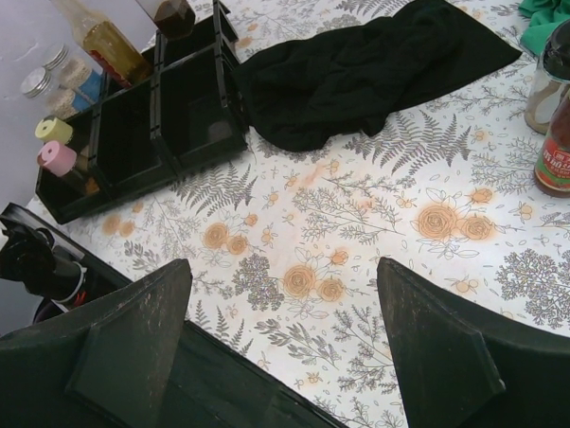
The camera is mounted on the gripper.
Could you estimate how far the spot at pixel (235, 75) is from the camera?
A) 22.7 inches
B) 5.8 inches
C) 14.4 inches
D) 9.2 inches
A
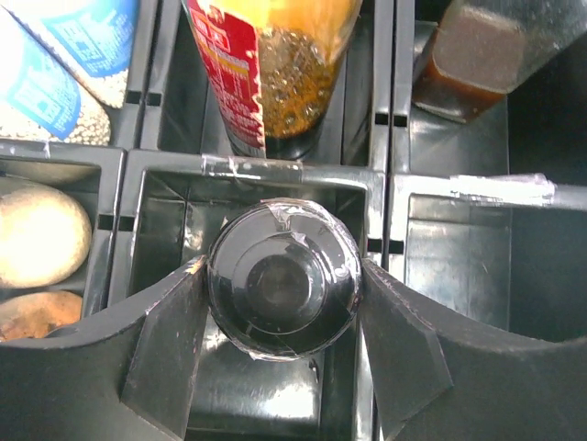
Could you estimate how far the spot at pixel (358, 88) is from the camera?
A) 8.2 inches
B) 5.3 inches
A
